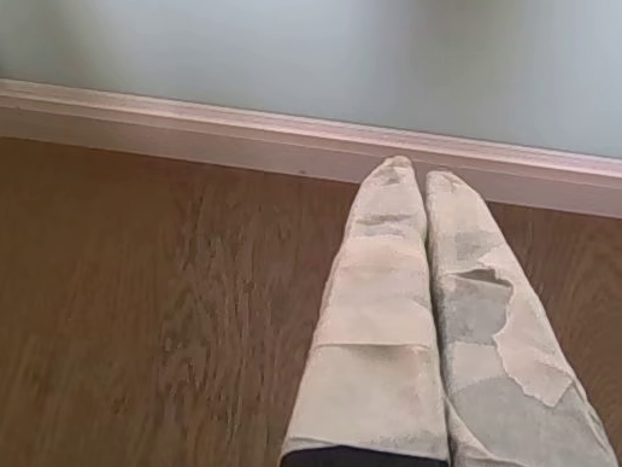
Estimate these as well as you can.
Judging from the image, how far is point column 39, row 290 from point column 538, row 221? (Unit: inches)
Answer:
21.7 inches
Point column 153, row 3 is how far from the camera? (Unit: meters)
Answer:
0.701 meters
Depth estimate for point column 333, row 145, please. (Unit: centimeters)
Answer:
84.0 centimeters
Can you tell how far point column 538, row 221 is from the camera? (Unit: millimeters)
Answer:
883 millimeters
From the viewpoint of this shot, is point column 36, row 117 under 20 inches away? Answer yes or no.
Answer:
No
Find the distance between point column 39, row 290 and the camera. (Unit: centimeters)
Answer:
81.7 centimeters
